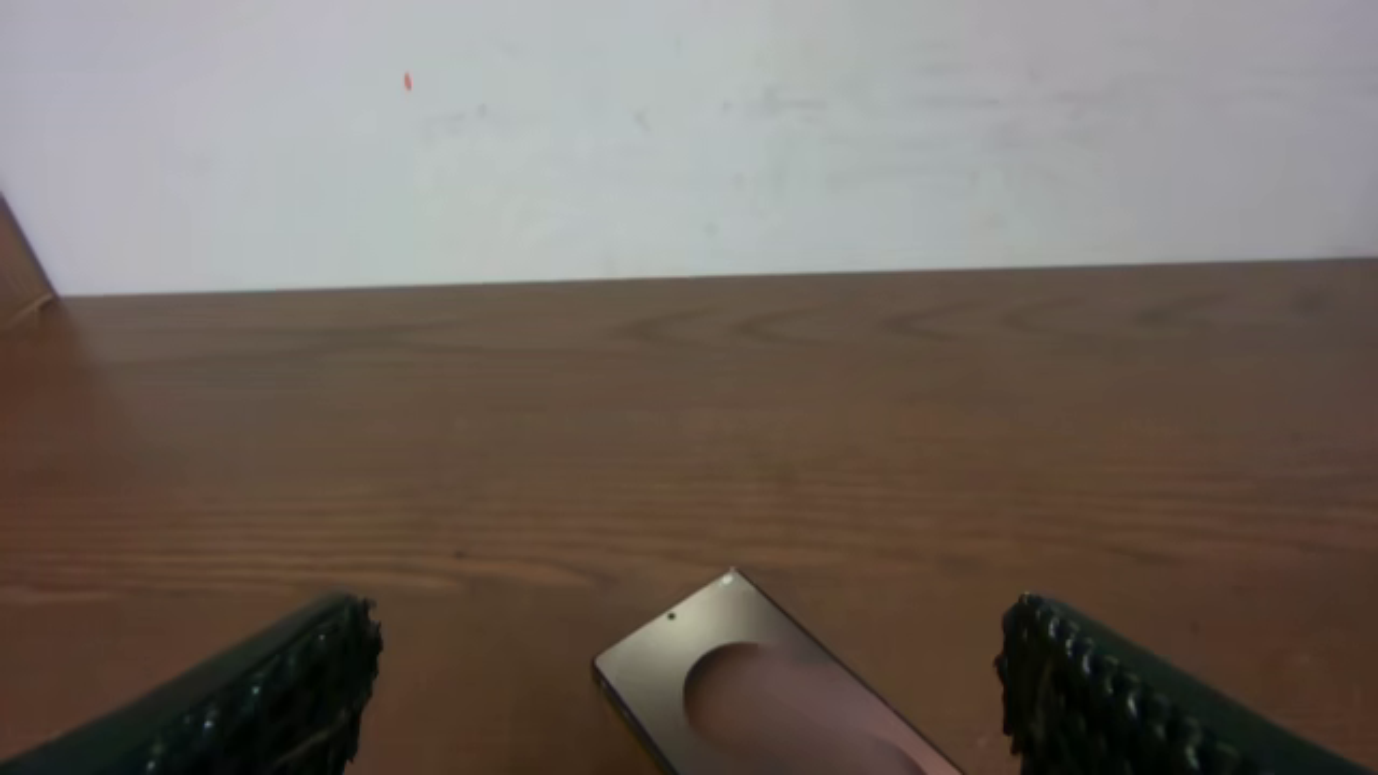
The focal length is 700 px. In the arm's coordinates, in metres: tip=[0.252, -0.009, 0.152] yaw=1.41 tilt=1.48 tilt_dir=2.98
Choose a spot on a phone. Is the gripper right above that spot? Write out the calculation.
Phone: at (735, 696)
Going straight down, the gripper lands: below the picture
Error right in the picture ≈ 0.012 m
Error up in the picture ≈ 0.098 m
Picture right, in the arm's axes = (cos(yaw), sin(yaw)) = (cos(1.41), sin(1.41)) = (0.160, 0.987)
Picture up, in the arm's axes = (-sin(yaw), cos(yaw)) = (-0.987, 0.160)
Move = error right × picture right + error up × picture up = 0.012 × (0.160, 0.987) + 0.098 × (-0.987, 0.160) = (-0.095, 0.028) m
New position = tip + move = (0.252, -0.009) + (-0.095, 0.028) = (0.157, 0.019) m
Distance to move = √((-0.095)² + 0.028²) = 0.099 m
Lined up (within 0.02 m)? 0.099 ≥ 0.02, so no
